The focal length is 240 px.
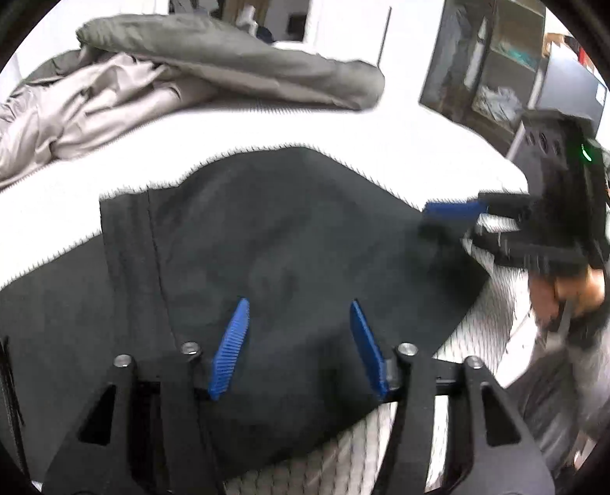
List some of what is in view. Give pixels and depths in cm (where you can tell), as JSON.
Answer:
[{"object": "white mattress", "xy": [402, 152]}, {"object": "black pants", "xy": [286, 236]}, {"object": "crumpled grey duvet", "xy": [227, 61], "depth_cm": 38.2}]

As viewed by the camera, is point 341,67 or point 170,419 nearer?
point 170,419

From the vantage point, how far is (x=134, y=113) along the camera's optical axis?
38.4 cm

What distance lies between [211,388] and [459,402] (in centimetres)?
8.2

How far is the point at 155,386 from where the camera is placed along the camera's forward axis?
6.0 cm

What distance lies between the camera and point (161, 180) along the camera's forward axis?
0.296 metres

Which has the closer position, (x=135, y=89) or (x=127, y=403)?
(x=127, y=403)

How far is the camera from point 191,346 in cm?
7.8

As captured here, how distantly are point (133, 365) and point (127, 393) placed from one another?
0.050ft

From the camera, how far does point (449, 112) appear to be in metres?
1.703

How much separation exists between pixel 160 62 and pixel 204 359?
0.611 metres

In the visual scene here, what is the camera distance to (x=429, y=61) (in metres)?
1.519

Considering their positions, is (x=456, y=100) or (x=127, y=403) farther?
(x=456, y=100)

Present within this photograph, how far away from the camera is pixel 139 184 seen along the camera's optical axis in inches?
11.30

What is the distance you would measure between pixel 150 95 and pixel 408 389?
660 mm

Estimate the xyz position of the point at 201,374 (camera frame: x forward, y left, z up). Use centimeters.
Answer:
(6.7, 3.4, -4.3)

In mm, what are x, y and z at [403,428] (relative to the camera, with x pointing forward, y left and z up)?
(44, -25, -46)

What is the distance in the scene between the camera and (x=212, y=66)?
1.268ft
